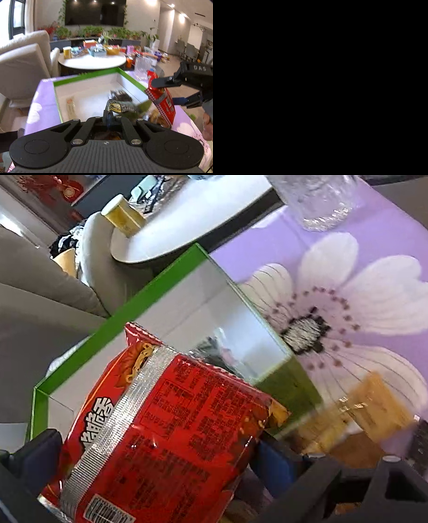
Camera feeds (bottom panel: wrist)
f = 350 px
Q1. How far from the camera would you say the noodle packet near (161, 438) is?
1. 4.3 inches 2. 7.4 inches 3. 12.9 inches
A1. 1

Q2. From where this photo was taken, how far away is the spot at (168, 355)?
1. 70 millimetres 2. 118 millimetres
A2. 2

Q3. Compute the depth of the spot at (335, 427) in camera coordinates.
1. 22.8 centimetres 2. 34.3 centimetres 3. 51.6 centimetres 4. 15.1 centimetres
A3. 1

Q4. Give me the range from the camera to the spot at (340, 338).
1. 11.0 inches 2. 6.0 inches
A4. 1

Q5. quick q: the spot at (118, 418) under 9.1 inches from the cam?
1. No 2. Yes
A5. 2

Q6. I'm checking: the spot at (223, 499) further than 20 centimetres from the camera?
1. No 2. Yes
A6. 1

